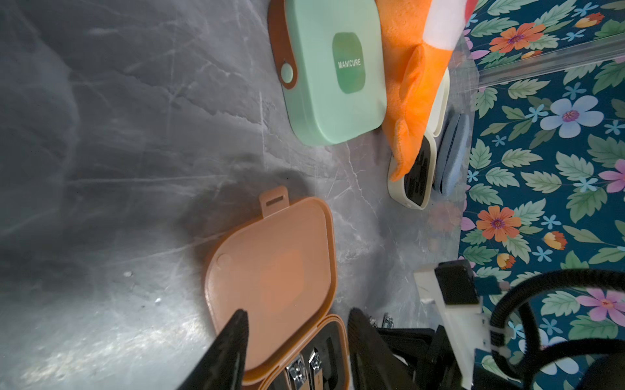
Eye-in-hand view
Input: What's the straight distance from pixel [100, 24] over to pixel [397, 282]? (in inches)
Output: roughly 15.3 inches
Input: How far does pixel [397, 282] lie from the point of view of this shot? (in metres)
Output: Pixel [397, 282] sits about 0.334 metres away.
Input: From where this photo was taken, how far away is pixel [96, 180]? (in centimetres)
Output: About 10.1 centimetres from the camera.
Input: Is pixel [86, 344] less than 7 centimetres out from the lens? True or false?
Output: False
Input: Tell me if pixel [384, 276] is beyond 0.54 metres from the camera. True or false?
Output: False
